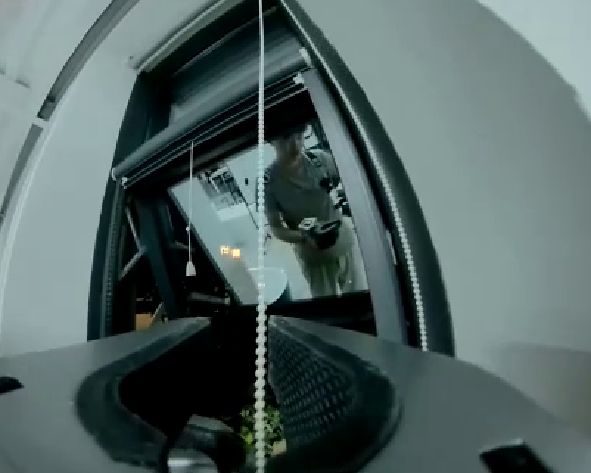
Need depth of the covering at 207,125 from the camera.
1. 48 cm
2. 83 cm
Answer: 1.
What is the distance between the camera and the spot at 164,223?
1. 137 cm
2. 72 cm
Answer: 2.
Please report the distance between the lens and the spot at 70,61.
1. 61 cm
2. 28 cm
Answer: 1.
Find the depth of the spot at 274,332.
1. 24 cm
2. 10 cm
3. 37 cm
4. 15 cm
Answer: 2.
How far does the camera sit from the spot at 36,121?
1. 172 cm
2. 78 cm
Answer: 2.
Order the spot at 192,93 and the spot at 68,295 by distance to the camera: which is closest?
1. the spot at 192,93
2. the spot at 68,295
Answer: 2.
Estimate depth: the spot at 70,270.
1. 40 cm
2. 24 cm
Answer: 1.
How far is it from the spot at 70,61 over to the spot at 164,223?
1. 124 cm
2. 189 cm
3. 288 cm
Answer: 1.
